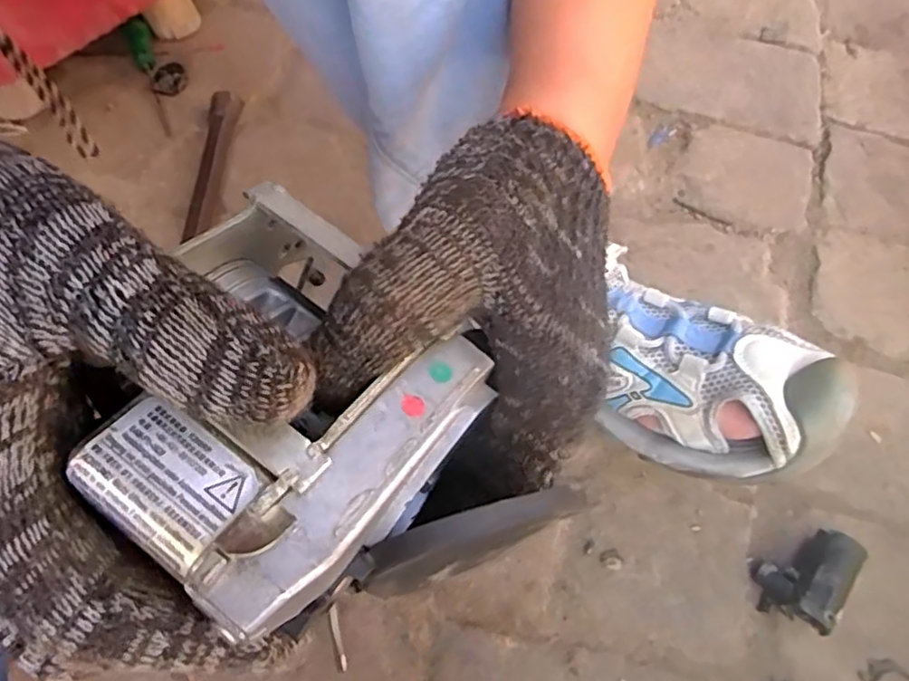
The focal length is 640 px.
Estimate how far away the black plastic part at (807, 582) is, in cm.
40.9
